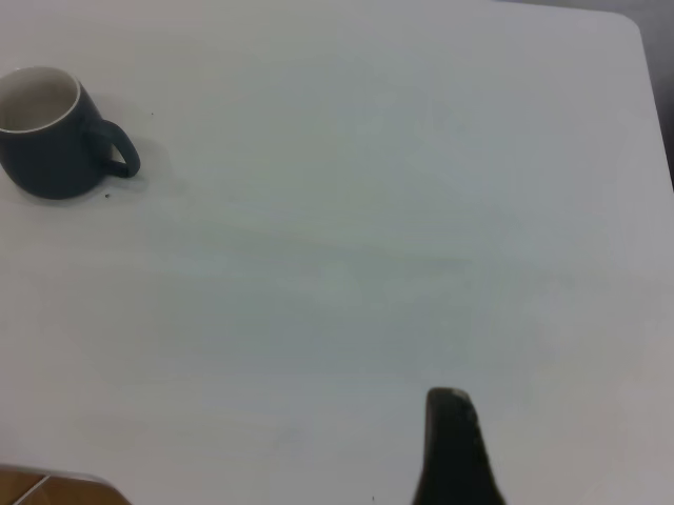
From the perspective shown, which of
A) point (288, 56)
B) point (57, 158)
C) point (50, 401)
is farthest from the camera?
point (288, 56)

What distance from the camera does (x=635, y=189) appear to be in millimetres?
567

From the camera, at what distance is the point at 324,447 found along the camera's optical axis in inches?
17.74

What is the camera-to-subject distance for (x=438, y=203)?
559mm

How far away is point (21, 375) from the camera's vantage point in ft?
1.566

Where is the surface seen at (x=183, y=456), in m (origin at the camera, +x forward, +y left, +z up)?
(0.447, 0.102, -0.138)

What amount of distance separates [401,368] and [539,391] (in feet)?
0.332

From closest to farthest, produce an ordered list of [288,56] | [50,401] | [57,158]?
[50,401]
[57,158]
[288,56]

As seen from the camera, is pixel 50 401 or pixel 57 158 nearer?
pixel 50 401

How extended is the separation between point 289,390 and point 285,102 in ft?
0.945

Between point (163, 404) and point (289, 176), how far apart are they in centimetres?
22.5

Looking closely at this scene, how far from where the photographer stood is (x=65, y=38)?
65.9cm

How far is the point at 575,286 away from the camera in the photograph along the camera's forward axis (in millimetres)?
518

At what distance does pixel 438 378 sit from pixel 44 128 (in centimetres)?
35.3

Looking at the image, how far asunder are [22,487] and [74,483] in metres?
0.036

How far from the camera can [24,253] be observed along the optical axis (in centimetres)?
53.1

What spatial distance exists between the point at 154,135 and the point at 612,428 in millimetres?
454

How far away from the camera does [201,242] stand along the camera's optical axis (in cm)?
53.6

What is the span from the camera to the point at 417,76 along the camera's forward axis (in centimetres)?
63.6

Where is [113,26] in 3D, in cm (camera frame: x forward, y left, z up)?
(66.8, 22.5, 23.9)

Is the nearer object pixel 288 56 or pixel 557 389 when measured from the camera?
pixel 557 389

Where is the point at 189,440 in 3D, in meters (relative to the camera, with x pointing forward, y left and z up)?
(0.453, 0.100, -0.128)

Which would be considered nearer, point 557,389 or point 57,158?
point 557,389
